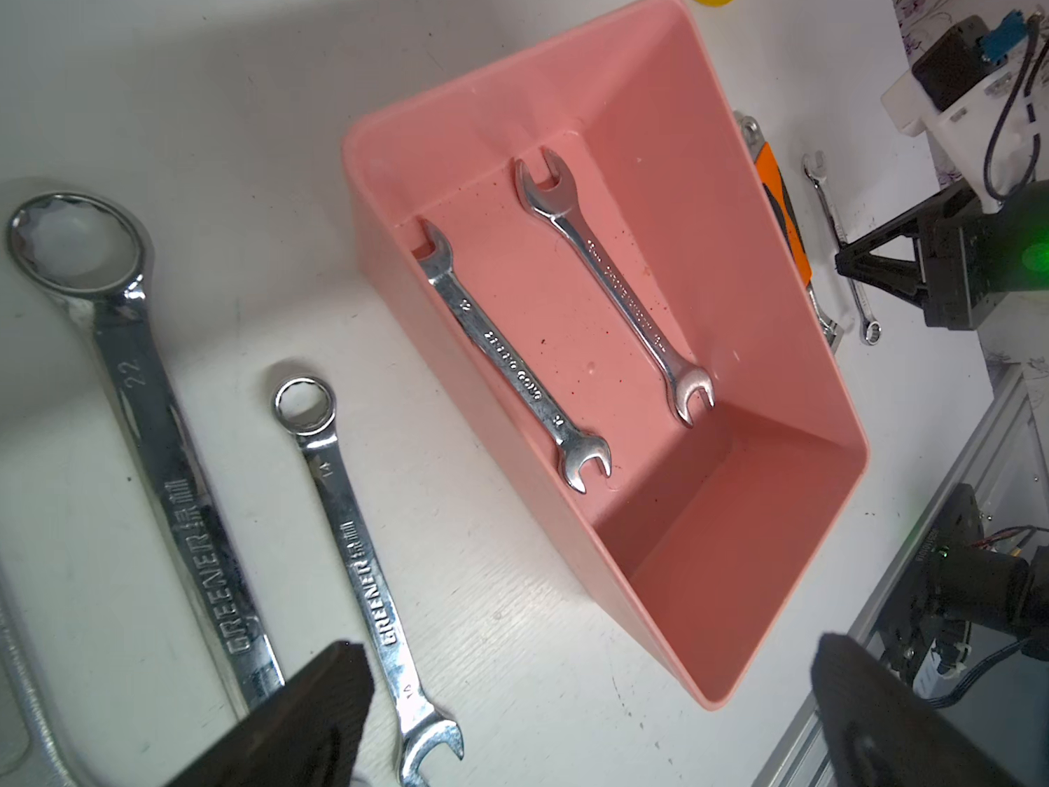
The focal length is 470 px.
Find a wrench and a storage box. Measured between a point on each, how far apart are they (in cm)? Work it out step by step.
Wrench: at (554, 201), depth: about 24.7 cm
Storage box: at (689, 540), depth: about 27.3 cm
Gap in the image plane: about 19.0 cm
Depth gap = 27.3 - 24.7 = 2.6 cm
Total distance = sqrt(gap in the image plane^2 + depth gap^2) = sqrt(19.0^2 + 2.6^2) = 19.2 cm
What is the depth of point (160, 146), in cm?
16.8
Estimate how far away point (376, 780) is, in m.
0.20
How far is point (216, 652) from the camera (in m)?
0.17
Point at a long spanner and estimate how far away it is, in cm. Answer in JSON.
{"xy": [582, 446], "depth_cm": 25.0}
